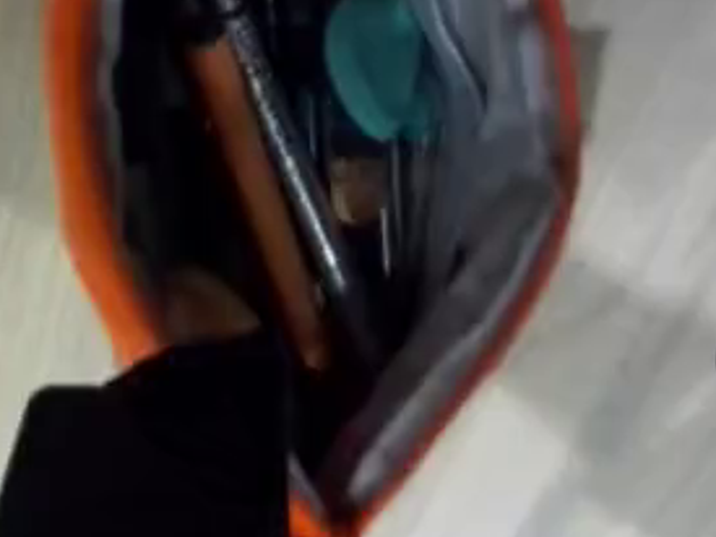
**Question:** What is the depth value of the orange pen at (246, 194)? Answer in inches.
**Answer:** Its depth is about 9.7 inches.

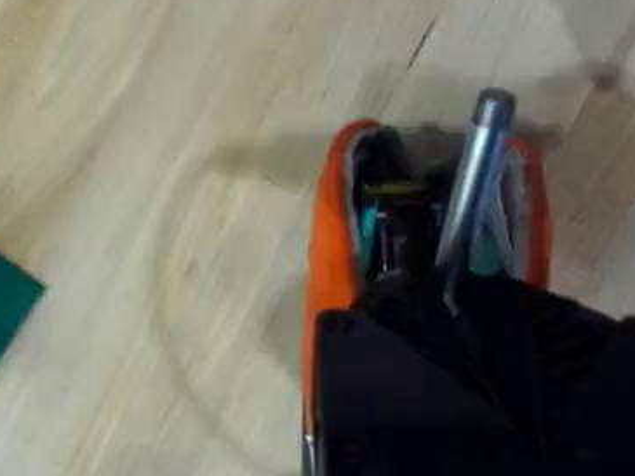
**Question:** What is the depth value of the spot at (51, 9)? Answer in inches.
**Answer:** Its depth is about 14.3 inches.

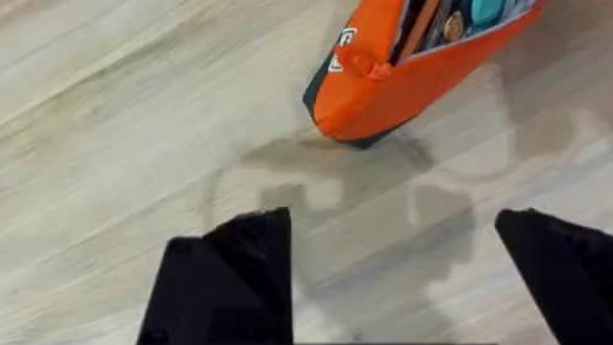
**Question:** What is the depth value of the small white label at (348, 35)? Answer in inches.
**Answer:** Its depth is about 14.9 inches.

